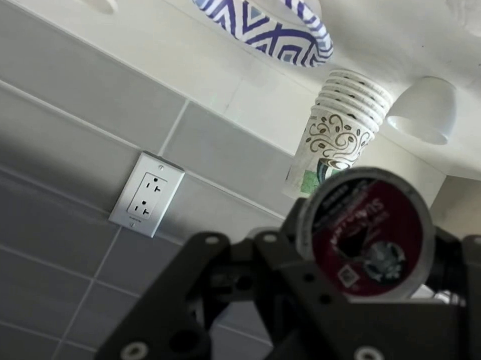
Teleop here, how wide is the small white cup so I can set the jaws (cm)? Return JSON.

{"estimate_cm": 5.5}

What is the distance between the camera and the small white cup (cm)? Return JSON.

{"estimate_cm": 33.5}

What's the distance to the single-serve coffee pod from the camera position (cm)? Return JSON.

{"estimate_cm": 14.3}

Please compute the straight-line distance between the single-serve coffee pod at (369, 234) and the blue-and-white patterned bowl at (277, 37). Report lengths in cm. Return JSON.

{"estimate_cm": 29.4}

